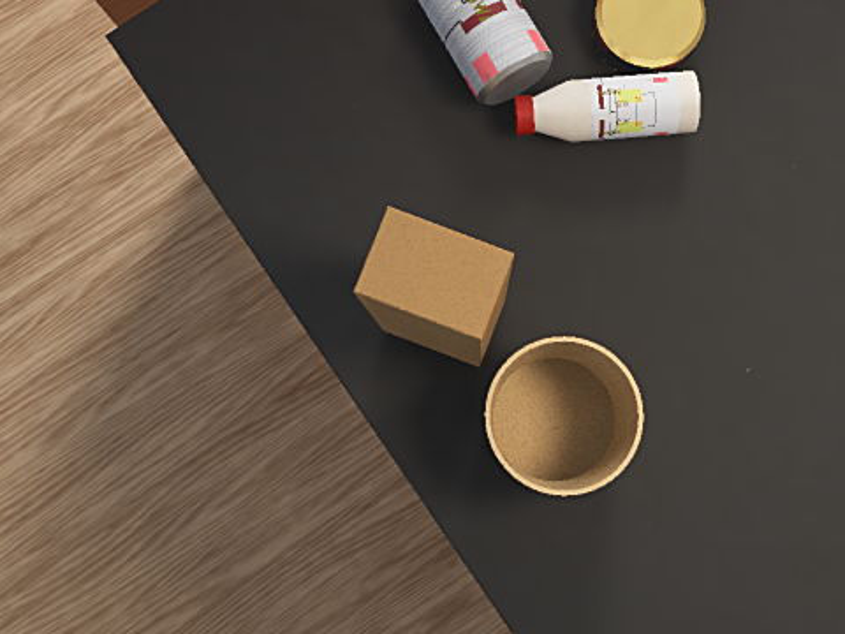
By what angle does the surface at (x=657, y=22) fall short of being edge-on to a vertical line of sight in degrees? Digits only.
90
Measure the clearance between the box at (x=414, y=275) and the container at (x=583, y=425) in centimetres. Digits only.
1.6
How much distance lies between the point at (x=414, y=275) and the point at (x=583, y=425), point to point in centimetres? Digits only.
24.2
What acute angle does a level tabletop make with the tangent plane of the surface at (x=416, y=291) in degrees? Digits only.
0
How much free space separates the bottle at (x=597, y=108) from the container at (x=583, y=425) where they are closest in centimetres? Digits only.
16.2
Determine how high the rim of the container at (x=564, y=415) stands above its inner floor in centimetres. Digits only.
9.0
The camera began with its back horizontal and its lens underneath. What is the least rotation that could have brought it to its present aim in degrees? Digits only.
8
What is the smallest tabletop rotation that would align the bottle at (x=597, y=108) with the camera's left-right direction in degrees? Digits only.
4
